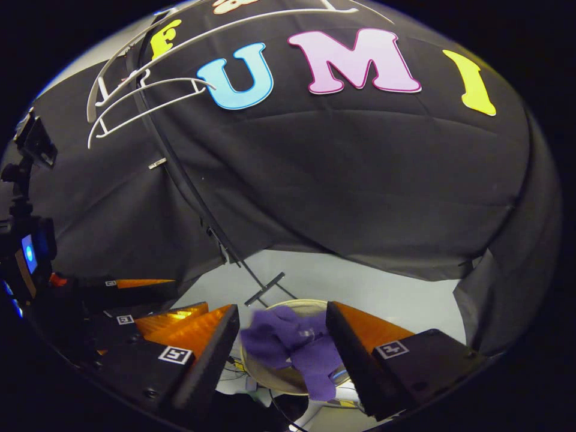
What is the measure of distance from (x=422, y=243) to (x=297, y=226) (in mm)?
603

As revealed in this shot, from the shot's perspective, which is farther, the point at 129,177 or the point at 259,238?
the point at 259,238

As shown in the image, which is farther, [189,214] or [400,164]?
[189,214]

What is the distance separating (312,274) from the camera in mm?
1004

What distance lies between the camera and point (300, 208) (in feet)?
2.65

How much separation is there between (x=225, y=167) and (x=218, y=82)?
0.42m

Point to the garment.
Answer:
(294, 348)

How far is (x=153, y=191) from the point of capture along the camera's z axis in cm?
84.5

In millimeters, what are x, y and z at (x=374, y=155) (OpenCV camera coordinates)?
(275, -216, 534)

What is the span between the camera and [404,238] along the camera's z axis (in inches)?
28.52

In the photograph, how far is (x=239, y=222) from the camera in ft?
3.50

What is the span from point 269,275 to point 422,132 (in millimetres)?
1063

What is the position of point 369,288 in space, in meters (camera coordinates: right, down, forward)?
(0.424, 0.414, 0.854)

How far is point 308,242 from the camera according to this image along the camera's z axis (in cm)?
105.3

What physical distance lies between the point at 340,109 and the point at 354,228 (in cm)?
54.4

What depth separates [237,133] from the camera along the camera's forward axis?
0.63m

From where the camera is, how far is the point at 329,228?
842mm

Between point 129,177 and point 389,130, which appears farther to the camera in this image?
point 129,177
